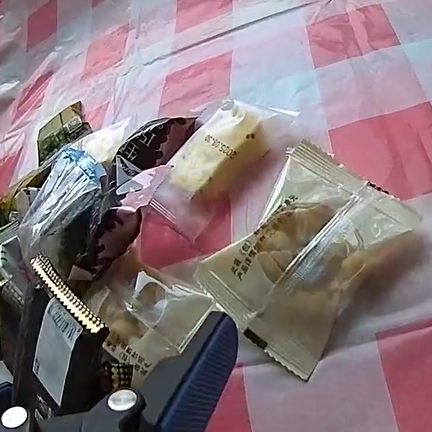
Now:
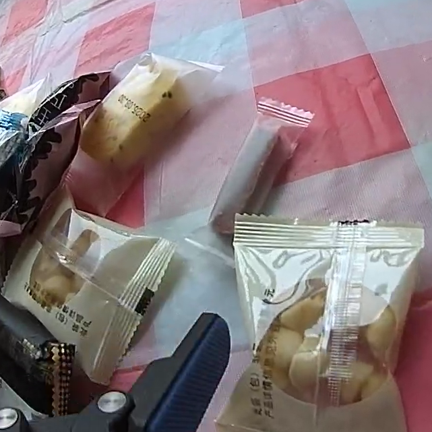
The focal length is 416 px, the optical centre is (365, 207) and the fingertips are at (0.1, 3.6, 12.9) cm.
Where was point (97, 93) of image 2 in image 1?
[183, 134]
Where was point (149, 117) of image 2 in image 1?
[235, 155]
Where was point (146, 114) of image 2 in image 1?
[232, 152]
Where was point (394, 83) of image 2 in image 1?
out of view
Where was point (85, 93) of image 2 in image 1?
[172, 134]
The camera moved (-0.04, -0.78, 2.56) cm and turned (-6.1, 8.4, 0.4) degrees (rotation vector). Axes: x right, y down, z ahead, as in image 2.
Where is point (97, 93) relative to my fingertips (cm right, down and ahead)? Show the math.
Same point in image 1: (183, 134)
Lens distortion: too large to triangulate
Estimated depth: about 17.4 cm
Right of the camera: about -13.7 cm
Down from the camera: about -5.8 cm
From the fingertips = (right, down, depth) - fingertips = (-13.7, -5.8, 17.4) - (0.1, 3.6, 12.9) = (-13.8, -9.4, 4.5) cm
If I closed now, would that point be between the fingertips? no
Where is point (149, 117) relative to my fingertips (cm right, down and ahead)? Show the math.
Same point in image 1: (235, 155)
Lens distortion: too large to triangulate
Estimated depth: about 16.0 cm
Right of the camera: about -9.4 cm
Down from the camera: about -3.9 cm
From the fingertips = (right, down, depth) - fingertips = (-9.4, -3.9, 16.0) - (0.1, 3.6, 12.9) = (-9.5, -7.5, 3.1) cm
If I closed now, would that point be between the fingertips? no
